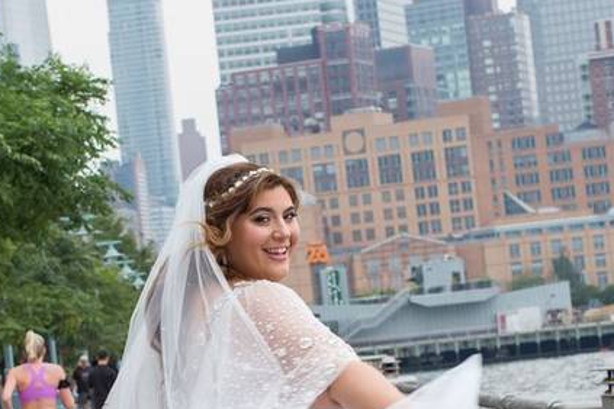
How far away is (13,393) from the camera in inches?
749

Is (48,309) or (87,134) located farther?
(48,309)

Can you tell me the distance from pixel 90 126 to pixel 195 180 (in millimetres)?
27273

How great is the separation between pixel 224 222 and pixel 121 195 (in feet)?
95.7

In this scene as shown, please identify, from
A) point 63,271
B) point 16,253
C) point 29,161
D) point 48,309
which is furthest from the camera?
point 63,271

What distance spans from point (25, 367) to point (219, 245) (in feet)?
47.2

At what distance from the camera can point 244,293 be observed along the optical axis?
454 cm

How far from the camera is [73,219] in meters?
32.4

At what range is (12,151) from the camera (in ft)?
96.6

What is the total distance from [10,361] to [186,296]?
53401 millimetres

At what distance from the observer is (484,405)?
12.8 m

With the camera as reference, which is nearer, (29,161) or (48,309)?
(29,161)

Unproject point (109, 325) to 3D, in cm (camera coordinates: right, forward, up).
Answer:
(-671, 7106, -412)

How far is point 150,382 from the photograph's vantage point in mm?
4962

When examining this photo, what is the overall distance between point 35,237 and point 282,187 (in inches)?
1091

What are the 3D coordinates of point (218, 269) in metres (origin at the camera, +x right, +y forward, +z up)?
(-0.20, 4.62, -0.14)

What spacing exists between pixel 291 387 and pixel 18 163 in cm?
2583

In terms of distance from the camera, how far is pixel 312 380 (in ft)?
14.3

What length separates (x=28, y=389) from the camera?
18.7 meters

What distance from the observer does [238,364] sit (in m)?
4.53

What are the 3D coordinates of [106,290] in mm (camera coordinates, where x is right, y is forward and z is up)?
(-6867, 71626, -2961)

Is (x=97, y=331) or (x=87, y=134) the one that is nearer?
(x=87, y=134)

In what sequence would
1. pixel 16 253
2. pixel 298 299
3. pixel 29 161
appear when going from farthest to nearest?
pixel 16 253 > pixel 29 161 > pixel 298 299
